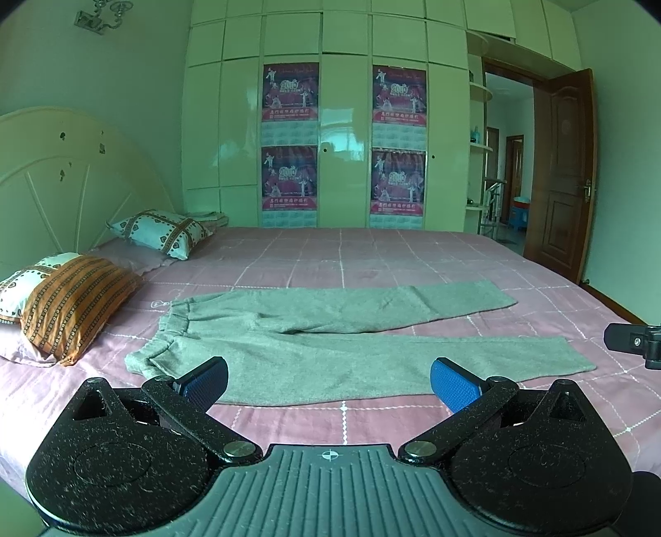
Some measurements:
Measured from the camera, the pink bed seen at (372, 256) is 1.12 m away.
Of the pair pixel (476, 157) and the pillows seen at (78, 305), the one farther out is pixel (476, 157).
The camera sees the grey pants seen at (330, 343) at a depth of 0.57 m.
